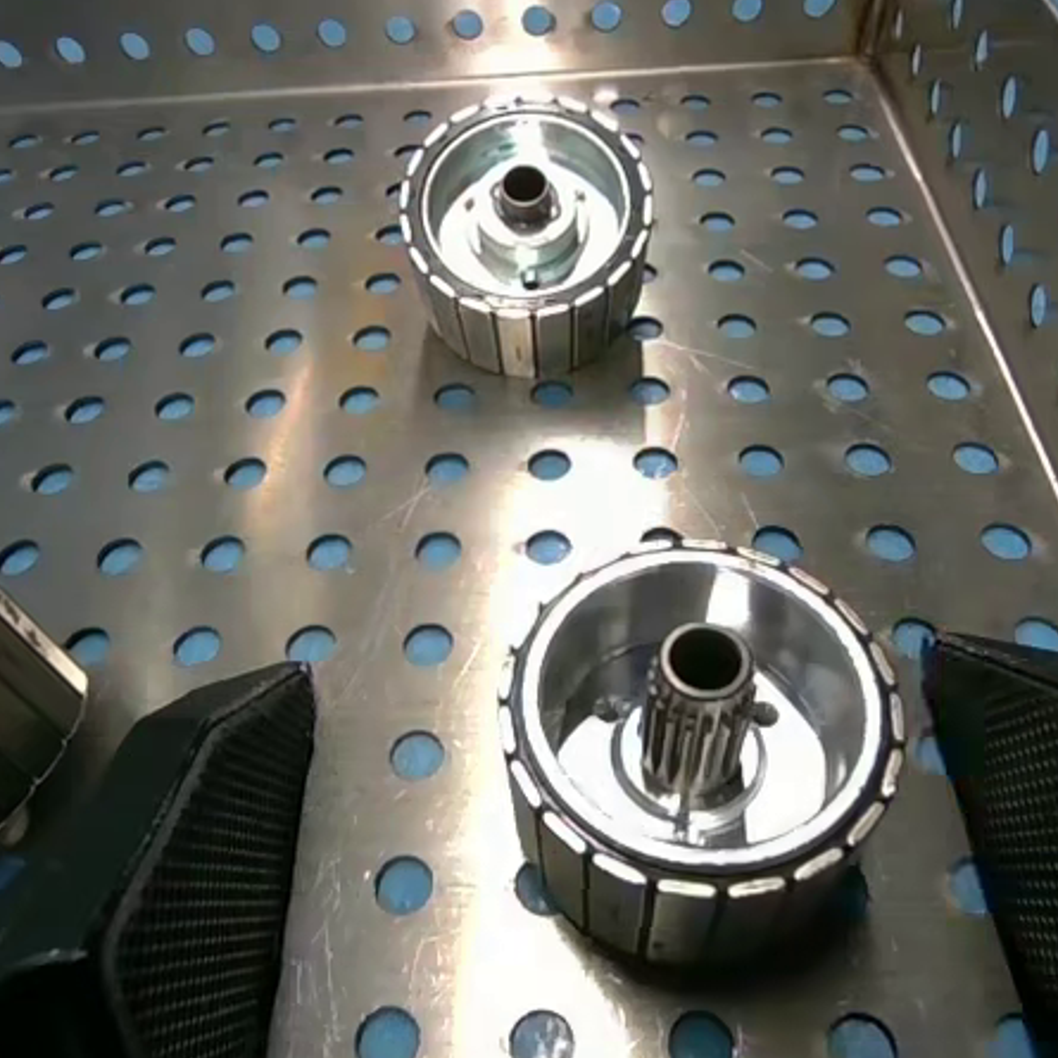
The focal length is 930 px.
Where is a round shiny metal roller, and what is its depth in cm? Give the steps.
Position in the image: (704, 712)
Endpoints: (673, 544), (739, 955)
Apparent size = sqrt((739 - 673)^2 + (955 - 544)^2) = 416 px
True size ≈ 4.1 cm
Distance from the camera = focal length * true size / apparent size = 930 * 4.1 / 416 = 9.2 cm
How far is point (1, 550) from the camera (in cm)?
13.5
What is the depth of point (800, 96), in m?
0.196
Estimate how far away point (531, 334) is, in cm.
14.2
